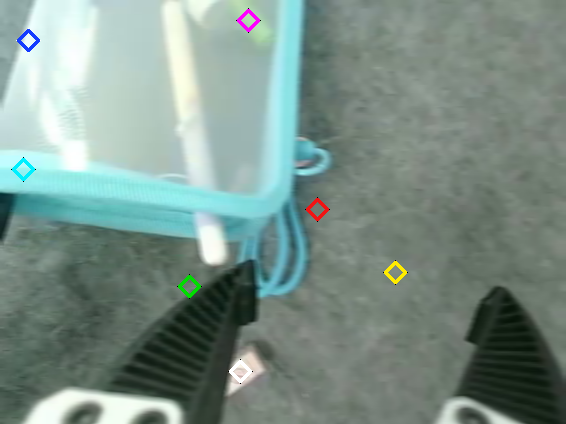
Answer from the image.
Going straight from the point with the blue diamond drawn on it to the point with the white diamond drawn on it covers 0.214 metres.
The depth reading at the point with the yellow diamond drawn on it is 0.267 metres.
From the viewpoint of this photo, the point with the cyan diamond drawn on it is 0.155 metres away.
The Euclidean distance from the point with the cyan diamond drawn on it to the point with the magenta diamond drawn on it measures 0.149 metres.
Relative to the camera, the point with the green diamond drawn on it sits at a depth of 0.258 metres.
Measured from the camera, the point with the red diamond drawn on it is 0.261 metres away.
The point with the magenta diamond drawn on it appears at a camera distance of 0.237 metres.
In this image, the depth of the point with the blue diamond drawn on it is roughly 0.193 metres.
